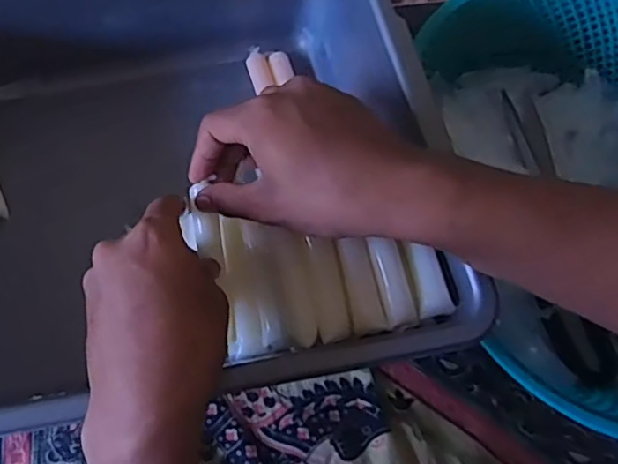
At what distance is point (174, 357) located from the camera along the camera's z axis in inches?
11.10

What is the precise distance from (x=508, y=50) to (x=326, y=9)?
139 mm

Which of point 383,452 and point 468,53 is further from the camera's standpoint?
point 468,53

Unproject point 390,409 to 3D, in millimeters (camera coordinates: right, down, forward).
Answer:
(52, 123, 455)

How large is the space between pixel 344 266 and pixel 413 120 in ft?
0.328

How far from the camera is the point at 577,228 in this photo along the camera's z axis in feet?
1.104

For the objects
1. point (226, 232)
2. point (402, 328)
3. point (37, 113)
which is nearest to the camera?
point (402, 328)

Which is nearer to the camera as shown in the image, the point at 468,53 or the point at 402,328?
the point at 402,328

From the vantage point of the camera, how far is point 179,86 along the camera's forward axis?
0.493 meters

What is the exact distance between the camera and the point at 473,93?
1.639ft

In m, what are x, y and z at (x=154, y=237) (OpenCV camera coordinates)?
(-0.079, 0.003, 0.305)

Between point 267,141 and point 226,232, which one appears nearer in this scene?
point 267,141

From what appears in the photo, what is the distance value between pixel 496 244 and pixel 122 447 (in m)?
0.206

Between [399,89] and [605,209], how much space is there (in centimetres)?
13.2

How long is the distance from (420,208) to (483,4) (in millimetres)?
221

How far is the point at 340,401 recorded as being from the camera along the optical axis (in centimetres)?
45.1

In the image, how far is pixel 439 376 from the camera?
470 millimetres

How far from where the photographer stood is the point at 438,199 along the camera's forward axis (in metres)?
0.316

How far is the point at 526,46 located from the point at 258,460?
0.363 metres

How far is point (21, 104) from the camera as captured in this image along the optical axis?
0.449 metres

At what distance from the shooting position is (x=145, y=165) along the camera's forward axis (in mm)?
493

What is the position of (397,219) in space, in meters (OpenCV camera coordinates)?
(0.042, -0.007, 0.323)

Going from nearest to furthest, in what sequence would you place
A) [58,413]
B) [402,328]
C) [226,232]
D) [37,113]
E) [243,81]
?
[58,413]
[402,328]
[226,232]
[37,113]
[243,81]
